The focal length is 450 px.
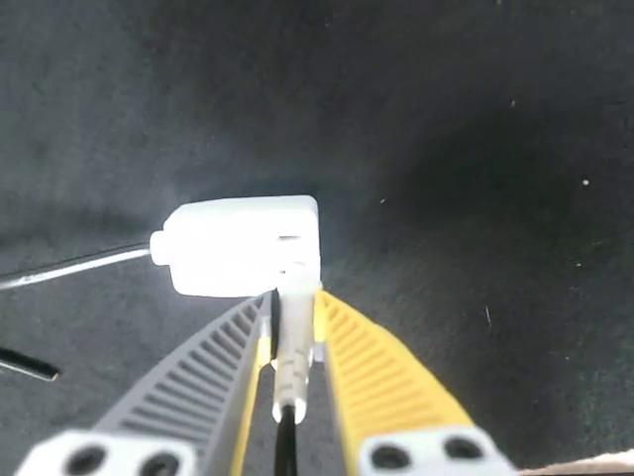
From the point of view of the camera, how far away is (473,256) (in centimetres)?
16.1

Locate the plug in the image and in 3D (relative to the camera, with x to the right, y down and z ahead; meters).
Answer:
(293, 342), at (-0.004, 0.031, 0.126)

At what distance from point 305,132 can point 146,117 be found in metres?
0.054

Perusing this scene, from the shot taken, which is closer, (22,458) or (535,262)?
(535,262)

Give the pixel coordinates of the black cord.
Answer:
(286,435)

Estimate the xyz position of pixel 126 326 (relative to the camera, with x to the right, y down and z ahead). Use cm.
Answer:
(-7.2, 3.8, 18.2)

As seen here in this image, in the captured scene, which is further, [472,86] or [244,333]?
[472,86]

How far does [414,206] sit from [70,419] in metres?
0.175

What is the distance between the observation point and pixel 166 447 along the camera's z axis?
2.84 inches

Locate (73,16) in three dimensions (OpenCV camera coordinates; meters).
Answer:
(-0.074, -0.068, 0.143)

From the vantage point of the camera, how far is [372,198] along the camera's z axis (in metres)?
0.156

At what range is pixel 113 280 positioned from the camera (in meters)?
0.175

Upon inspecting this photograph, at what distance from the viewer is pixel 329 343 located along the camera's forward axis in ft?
0.371

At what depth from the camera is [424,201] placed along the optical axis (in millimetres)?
155

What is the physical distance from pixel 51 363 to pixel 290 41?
162mm

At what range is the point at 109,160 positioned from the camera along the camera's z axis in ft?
0.519

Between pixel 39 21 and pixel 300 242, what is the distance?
0.360 ft

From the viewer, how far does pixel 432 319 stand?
0.560ft

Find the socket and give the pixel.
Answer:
(238, 246)

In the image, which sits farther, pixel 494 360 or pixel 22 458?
pixel 22 458
